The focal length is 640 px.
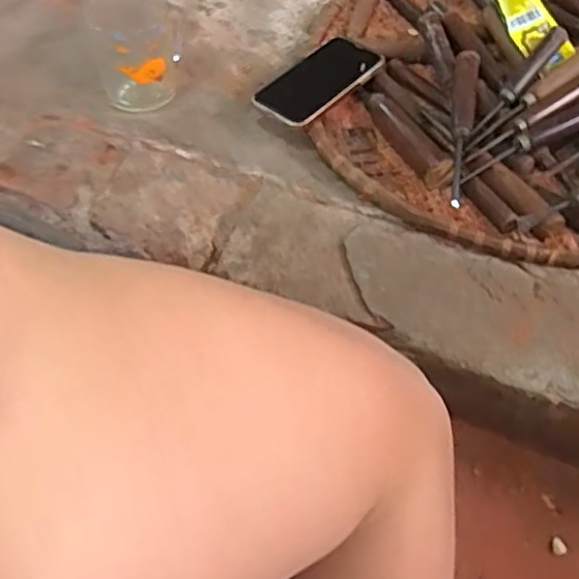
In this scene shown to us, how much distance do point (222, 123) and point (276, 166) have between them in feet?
0.298

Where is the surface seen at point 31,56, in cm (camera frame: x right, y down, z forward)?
(-31.2, -28.4, 75.6)

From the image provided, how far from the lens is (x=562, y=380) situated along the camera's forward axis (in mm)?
485

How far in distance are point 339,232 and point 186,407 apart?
43.5cm

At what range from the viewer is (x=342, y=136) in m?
0.641

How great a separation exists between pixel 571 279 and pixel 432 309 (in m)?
0.116

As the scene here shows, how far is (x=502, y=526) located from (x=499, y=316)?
16.7 centimetres

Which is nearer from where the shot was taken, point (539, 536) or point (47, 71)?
point (539, 536)

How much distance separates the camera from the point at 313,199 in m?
0.594

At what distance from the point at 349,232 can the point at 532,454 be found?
0.782 ft

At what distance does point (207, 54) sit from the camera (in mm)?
738

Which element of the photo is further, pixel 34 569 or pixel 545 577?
pixel 545 577

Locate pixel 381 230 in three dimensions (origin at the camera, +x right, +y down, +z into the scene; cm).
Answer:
(8.3, -5.5, 56.7)

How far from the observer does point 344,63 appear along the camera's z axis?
659mm

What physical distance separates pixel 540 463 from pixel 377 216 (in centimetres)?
24.4

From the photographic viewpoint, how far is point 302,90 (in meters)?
0.642

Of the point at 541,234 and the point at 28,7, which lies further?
the point at 28,7

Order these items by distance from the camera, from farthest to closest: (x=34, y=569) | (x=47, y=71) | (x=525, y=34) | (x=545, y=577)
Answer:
(x=47, y=71) → (x=525, y=34) → (x=545, y=577) → (x=34, y=569)

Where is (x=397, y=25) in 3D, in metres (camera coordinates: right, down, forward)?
(0.131, -0.321, 0.737)

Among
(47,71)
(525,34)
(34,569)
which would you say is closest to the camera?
(34,569)

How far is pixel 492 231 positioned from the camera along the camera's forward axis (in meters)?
0.545

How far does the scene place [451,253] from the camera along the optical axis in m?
0.540

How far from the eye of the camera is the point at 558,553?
524 mm
